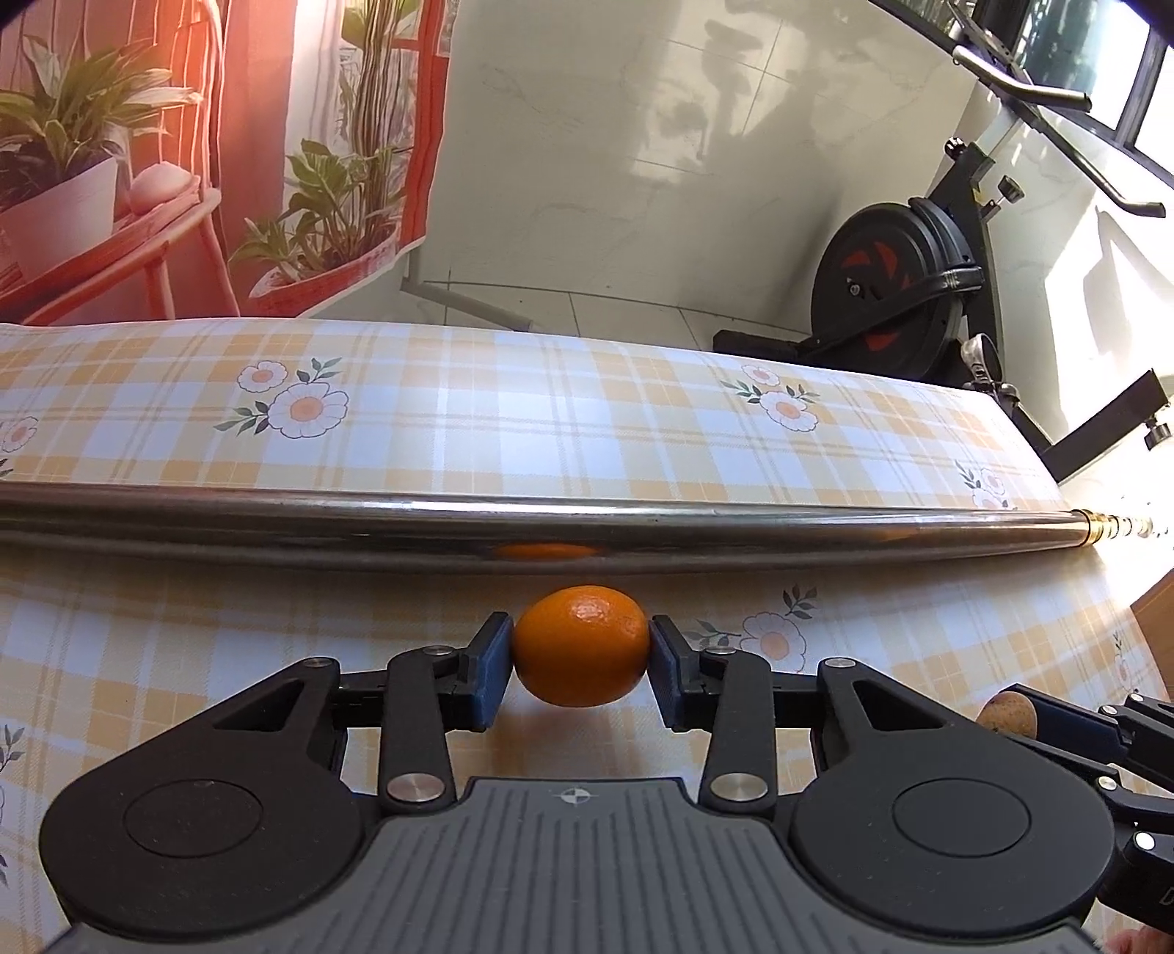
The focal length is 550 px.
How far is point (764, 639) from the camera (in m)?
0.204
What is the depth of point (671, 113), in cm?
96.8
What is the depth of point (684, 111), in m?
0.967
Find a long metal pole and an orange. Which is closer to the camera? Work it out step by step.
Long metal pole: at (279, 528), depth ≈ 16.3 cm
Orange: at (580, 643), depth ≈ 13.6 cm
Comparison: 13.6 < 16.3
Closer to the camera: orange
